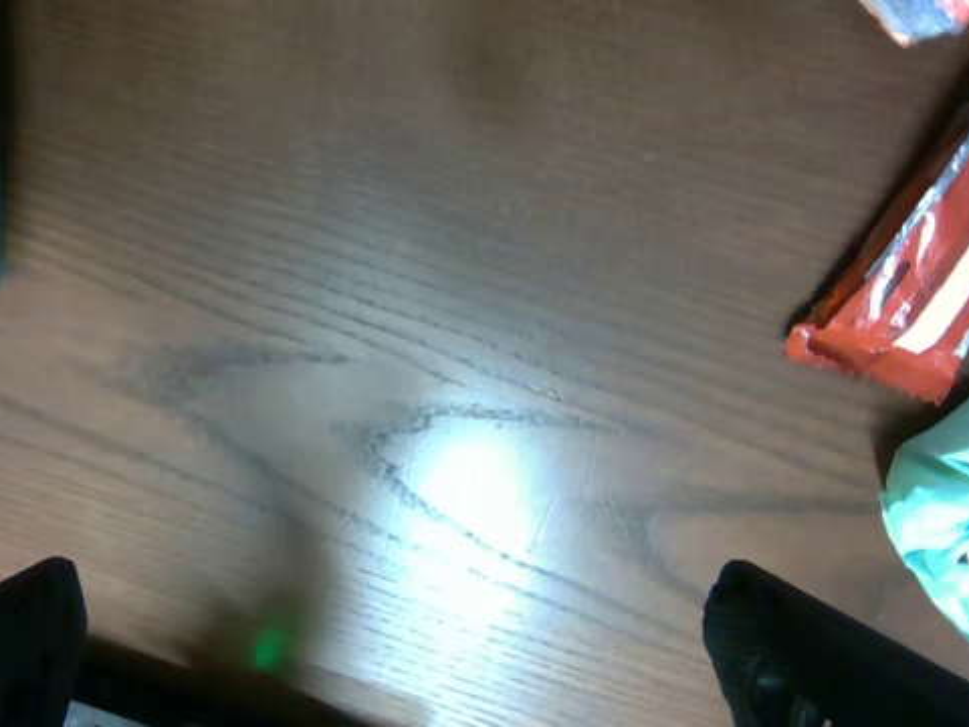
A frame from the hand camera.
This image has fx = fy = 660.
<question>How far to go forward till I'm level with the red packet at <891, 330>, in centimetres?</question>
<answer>12.0</answer>
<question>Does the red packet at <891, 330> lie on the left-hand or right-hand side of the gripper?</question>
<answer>right</answer>
